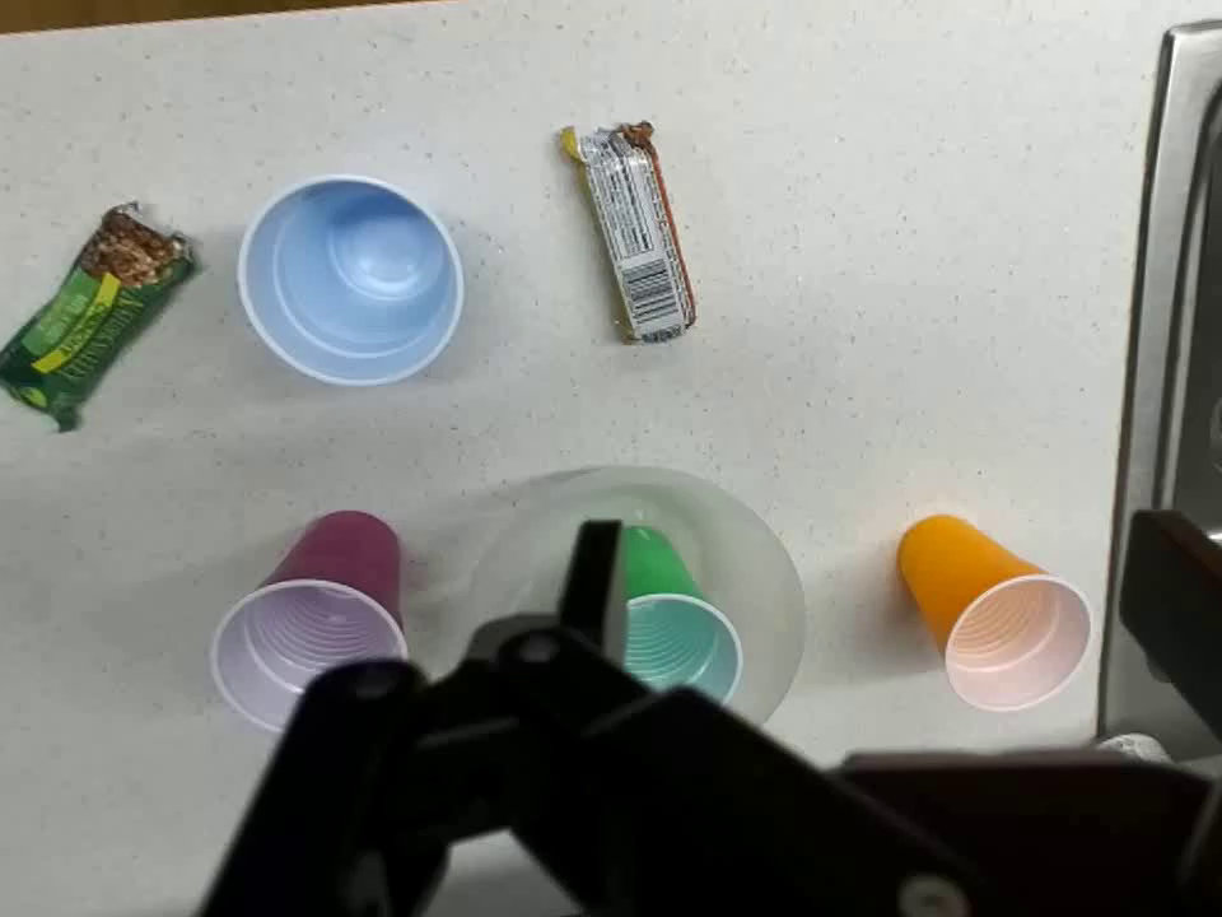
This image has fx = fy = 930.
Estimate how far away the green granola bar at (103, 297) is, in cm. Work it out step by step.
Real size ≈ 12.1 cm
Endpoints: (22, 404), (157, 228)
Size in pixels = √((157 - 22)² + (404 - 228)²) = 222 px
Depth = focal length · real size / size in pixels = 930 · 12.1 / 222 = 50.7 cm
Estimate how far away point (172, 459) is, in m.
0.532
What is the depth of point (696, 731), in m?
0.094
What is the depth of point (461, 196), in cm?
50.7
